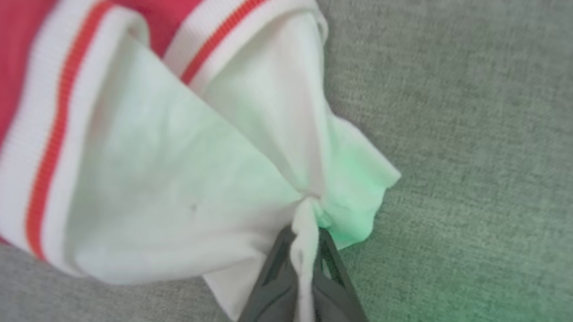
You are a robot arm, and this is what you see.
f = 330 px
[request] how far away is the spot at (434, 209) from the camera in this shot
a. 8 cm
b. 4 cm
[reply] a
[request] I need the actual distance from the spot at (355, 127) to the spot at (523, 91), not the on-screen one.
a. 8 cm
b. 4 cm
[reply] b
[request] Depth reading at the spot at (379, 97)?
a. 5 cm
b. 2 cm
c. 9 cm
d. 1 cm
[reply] c
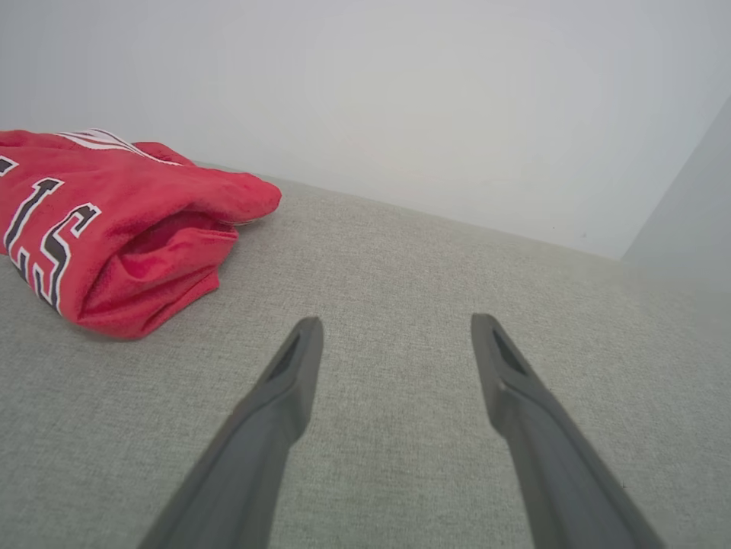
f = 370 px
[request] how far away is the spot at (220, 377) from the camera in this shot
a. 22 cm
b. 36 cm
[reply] a
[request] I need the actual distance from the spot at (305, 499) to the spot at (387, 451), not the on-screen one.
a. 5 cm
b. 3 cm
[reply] a
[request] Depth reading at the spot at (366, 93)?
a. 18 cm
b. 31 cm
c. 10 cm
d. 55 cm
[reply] d
